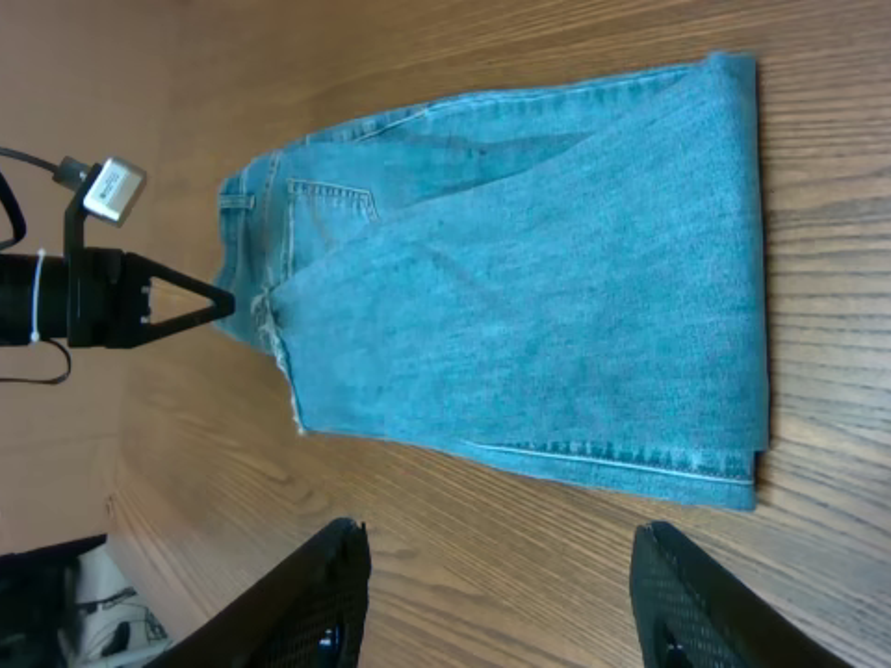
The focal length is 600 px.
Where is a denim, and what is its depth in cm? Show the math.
Location: (492, 271)
Edges: (483, 94), (496, 466)
Size in the image = √((496 − 483)² + (466 − 94)²) = 372 px
True size ≈ 25.4 cm
Depth = focal length × true size / size in the image = 600 × 25.4 / 372 = 41.0 cm
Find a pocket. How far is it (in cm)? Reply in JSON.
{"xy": [331, 210], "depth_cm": 49.4}
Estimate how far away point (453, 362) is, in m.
0.409
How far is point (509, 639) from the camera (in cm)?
38.3
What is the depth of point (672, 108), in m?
0.314
